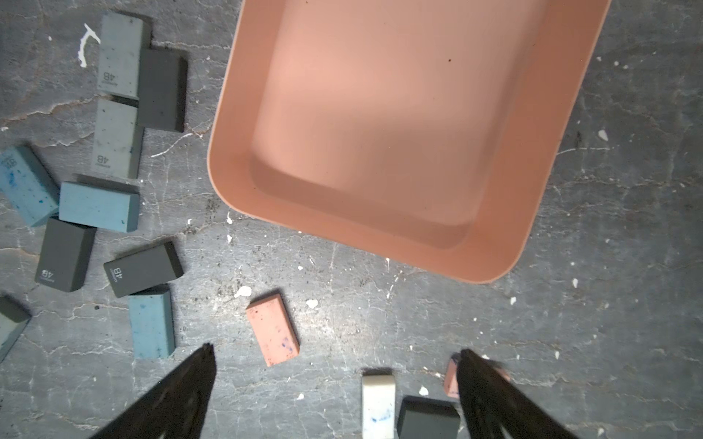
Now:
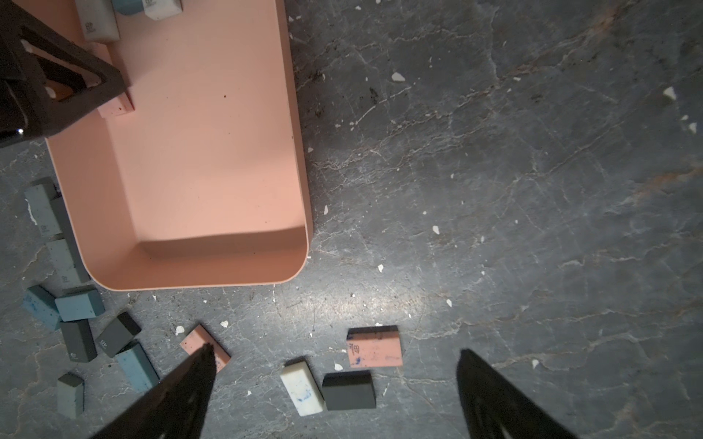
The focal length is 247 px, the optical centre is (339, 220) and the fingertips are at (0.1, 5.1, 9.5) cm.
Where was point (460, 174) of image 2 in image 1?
[613, 242]
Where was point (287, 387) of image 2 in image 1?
[365, 401]
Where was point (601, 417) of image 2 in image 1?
out of view
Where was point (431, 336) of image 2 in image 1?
[528, 382]
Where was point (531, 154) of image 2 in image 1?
[667, 249]
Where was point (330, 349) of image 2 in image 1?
[424, 369]
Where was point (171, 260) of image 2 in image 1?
[284, 202]
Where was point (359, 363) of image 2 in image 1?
[458, 394]
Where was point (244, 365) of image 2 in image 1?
[312, 360]
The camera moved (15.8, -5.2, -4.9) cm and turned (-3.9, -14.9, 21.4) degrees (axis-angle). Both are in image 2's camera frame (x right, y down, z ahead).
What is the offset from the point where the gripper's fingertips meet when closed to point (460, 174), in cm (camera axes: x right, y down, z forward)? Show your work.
In image 1: (613, 242)
Lens distortion: small
Without the rotation = (613, 242) rotated by (3.9, 14.9, -21.4) degrees = (804, 66)
Shift in x = 804 - 460 = 344 px
Pixels from centre = 804 - 339 = 465 px
Depth = (focal length × move right - pixels from centre × move ahead) / shift = (247 × 15.8 - 465 × (-4.9)) / 344 = (3902.6 - (-2278.5)) / 344 = 6181.1 / 344 = 18.0 cm
Right of the camera ≈ 8.8 cm
Down from the camera ≈ -3.1 cm
Offset = (right, down, depth) - fingertips = (8.8, -3.1, 18.0) - (0.1, 5.1, 9.5) = (8.7, -8.2, 8.5) cm
Would the fingertips close on that exact spot? no
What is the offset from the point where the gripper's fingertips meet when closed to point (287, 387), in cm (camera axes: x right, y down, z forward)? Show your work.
In image 1: (365, 401)
Lens distortion: small
Without the rotation = (365, 401) rotated by (3.9, 14.9, -21.4) degrees = (496, 358)
Shift in x = 496 - 287 = 209 px
Pixels from centre = 496 - 339 = 157 px
Depth = (focal length × move right - pixels from centre × move ahead) / shift = (247 × 15.8 - 157 × (-4.9)) / 209 = (3902.6 - (-769.3)) / 209 = 4671.9 / 209 = 22.4 cm
Right of the camera ≈ -4.7 cm
Down from the camera ≈ 14.3 cm
Offset = (right, down, depth) - fingertips = (-4.7, 14.3, 22.4) - (0.1, 5.1, 9.5) = (-4.8, 9.2, 12.9) cm
Would the fingertips close on that exact spot? no
